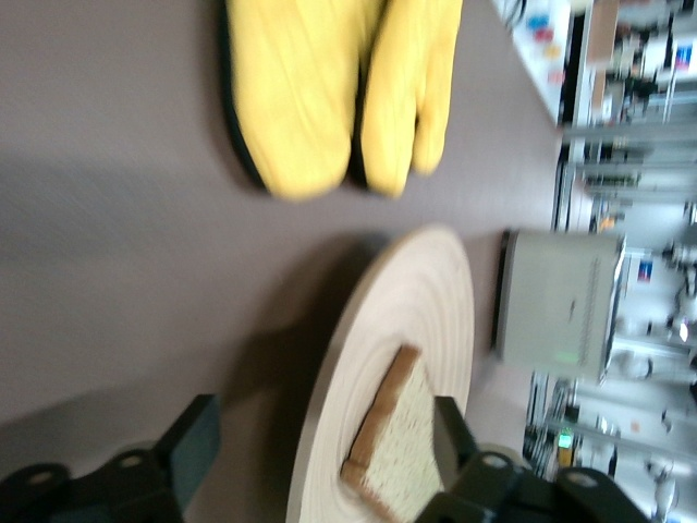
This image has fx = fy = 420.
**Question:** The spot at pixel (78, 146) — depth (mm)? Format: JSON
**Answer:** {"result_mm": 138}

**Question:** nearer the camera? the spot at pixel (69, 47) or the spot at pixel (396, 165)
Format: JSON
**Answer:** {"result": "spot at pixel (69, 47)"}

**Question:** How far does the camera sit from the spot at pixel (278, 155) (mm)? Format: JSON
**Answer:** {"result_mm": 197}

**Question:** closest to cam between the spot at pixel (417, 336) and the spot at pixel (475, 145)? Format: JSON
**Answer:** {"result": "spot at pixel (417, 336)"}

**Question:** Depth reading at the spot at pixel (436, 70) (mm)? Format: JSON
**Answer:** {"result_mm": 331}

